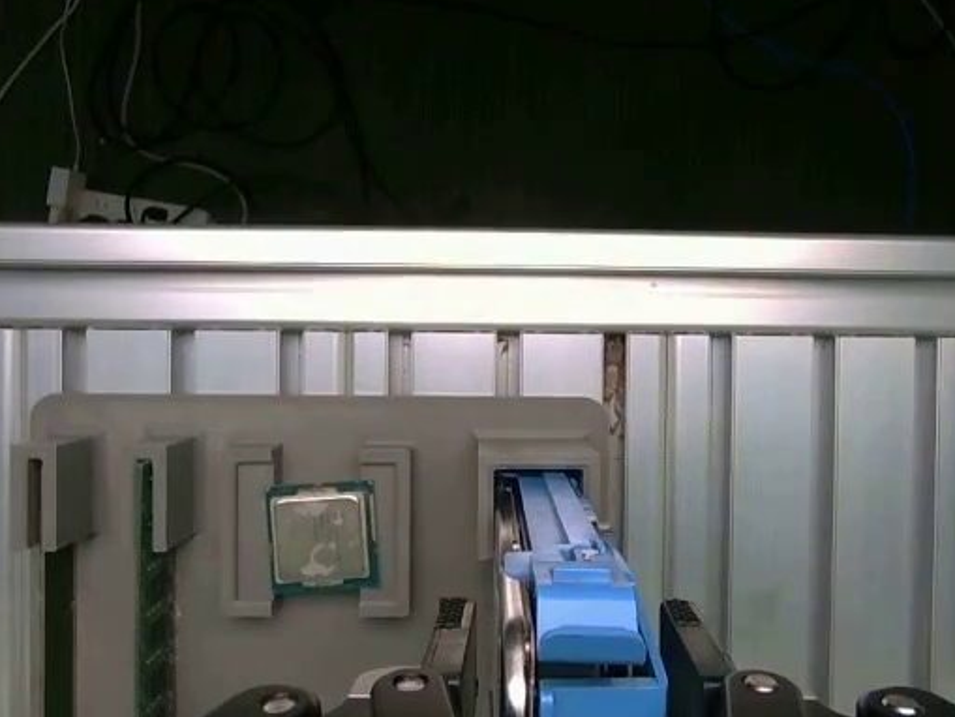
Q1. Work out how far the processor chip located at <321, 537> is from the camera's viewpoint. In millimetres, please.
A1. Approximately 254mm.

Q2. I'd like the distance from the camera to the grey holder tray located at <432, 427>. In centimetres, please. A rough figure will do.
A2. Approximately 27cm.

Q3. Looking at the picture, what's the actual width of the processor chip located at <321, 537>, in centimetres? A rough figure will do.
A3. Approximately 4cm.

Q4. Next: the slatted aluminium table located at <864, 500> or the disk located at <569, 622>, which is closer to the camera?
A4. The disk.

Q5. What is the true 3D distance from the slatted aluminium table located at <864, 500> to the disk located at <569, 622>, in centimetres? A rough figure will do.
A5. Approximately 21cm.

